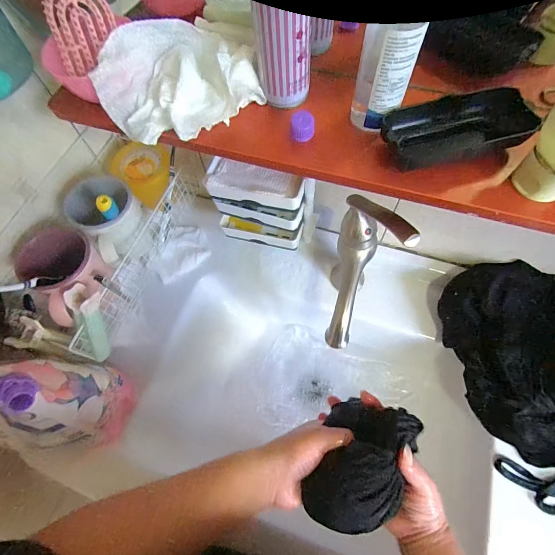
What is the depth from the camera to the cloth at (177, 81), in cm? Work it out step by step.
Opposite edges: (91, 81), (258, 81)
Actual span parallel to the image plane ~ 14.6 cm
Apparent span = 258 - 91 = 167 px
Focal length ~ 320 px
Distance from the camera = focal length * actual span / apparent span = 320 * 14.6 / 167 = 28.0 cm
